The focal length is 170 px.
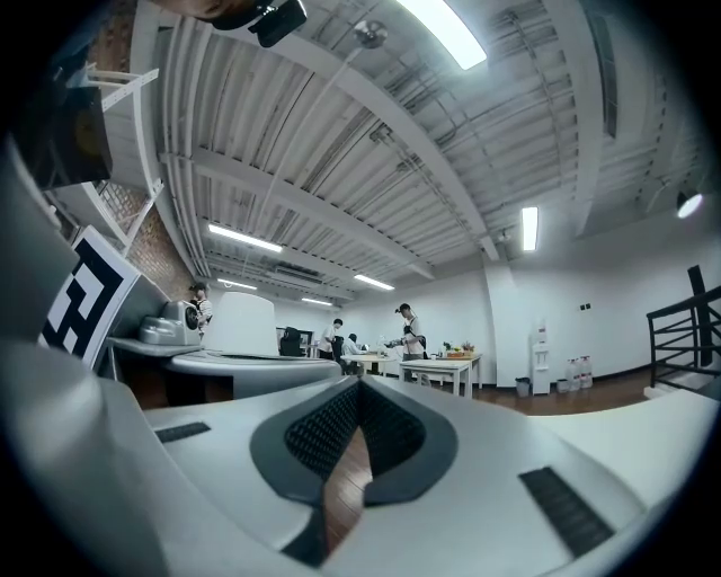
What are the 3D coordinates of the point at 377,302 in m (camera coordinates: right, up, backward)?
(0.619, -0.498, -5.484)

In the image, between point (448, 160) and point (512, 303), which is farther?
point (512, 303)

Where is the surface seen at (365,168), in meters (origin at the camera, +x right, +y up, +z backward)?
(0.083, 1.476, -1.858)

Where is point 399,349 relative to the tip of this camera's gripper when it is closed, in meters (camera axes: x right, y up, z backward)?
(1.110, -1.657, -4.308)

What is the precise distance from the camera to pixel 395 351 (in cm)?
448.4

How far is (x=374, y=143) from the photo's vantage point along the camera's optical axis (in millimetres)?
1537

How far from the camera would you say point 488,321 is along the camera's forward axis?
3051 mm

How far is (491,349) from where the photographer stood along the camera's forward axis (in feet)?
9.38

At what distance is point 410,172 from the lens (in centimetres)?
185.4

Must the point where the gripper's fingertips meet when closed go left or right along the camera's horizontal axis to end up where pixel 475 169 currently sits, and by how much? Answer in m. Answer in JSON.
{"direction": "right", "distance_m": 1.483}

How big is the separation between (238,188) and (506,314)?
5139mm

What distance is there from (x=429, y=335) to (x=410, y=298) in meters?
1.16

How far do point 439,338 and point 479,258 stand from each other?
2.11 meters

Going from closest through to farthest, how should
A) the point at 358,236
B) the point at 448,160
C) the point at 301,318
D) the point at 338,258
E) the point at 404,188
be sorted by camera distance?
the point at 448,160 → the point at 404,188 → the point at 358,236 → the point at 338,258 → the point at 301,318

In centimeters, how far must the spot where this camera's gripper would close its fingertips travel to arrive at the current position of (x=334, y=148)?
222.7

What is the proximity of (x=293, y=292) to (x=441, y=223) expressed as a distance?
4796mm

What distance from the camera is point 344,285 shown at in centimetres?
579.8

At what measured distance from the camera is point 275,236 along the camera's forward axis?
127.99 inches

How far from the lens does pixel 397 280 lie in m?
5.13

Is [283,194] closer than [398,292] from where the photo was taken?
Yes

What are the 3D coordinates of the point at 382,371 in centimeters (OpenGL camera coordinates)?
(66.7, -238.5, -451.0)

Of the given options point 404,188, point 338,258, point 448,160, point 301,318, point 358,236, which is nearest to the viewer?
point 448,160

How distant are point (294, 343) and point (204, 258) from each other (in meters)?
3.16

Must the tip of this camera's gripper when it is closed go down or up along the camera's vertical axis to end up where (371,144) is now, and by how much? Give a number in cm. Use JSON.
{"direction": "up", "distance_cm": 162.8}

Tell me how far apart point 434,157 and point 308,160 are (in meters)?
1.43

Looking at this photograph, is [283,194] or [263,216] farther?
[263,216]

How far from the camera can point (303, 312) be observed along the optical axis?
5.66 meters
